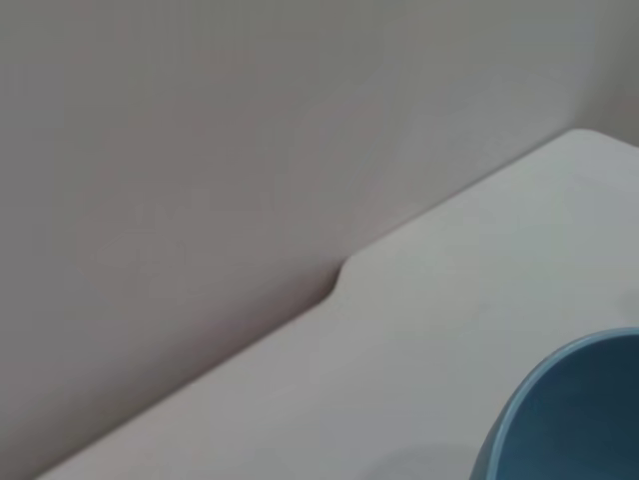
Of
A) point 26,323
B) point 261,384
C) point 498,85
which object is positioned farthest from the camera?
point 498,85

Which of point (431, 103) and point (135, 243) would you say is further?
point (431, 103)

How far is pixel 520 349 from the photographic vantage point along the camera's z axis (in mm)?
411

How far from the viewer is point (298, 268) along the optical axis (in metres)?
0.440

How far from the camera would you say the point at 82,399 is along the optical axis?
0.354 meters

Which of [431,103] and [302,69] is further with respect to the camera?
[431,103]

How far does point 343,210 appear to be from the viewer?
1.447ft

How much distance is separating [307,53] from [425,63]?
11.6 cm

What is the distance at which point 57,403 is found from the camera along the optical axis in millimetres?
342

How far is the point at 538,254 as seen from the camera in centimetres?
49.4

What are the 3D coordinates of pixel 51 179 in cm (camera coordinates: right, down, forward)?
(-11.4, -2.8, 26.8)

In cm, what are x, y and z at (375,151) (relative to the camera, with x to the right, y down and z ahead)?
(4.4, -6.4, 42.8)

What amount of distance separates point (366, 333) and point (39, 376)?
20.3 centimetres

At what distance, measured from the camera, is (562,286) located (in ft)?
1.526

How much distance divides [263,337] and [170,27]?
0.247 m

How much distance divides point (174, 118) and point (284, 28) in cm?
7.4

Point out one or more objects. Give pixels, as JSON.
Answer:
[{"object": "bowl", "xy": [584, 410]}]

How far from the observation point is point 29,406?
0.329 m
